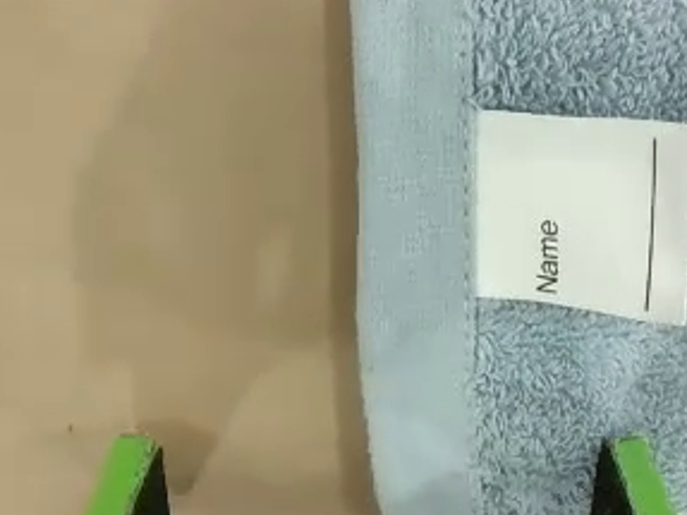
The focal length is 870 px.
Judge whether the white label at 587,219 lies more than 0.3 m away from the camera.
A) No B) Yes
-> A) No
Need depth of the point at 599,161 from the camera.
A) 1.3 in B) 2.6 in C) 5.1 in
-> C) 5.1 in
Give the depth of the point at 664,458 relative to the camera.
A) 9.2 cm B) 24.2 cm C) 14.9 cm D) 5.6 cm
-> C) 14.9 cm
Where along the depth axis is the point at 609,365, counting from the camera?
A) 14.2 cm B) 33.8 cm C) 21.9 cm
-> A) 14.2 cm
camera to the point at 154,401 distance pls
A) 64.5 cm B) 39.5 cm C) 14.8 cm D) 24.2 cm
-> C) 14.8 cm
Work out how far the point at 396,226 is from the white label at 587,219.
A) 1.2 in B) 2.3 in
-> A) 1.2 in
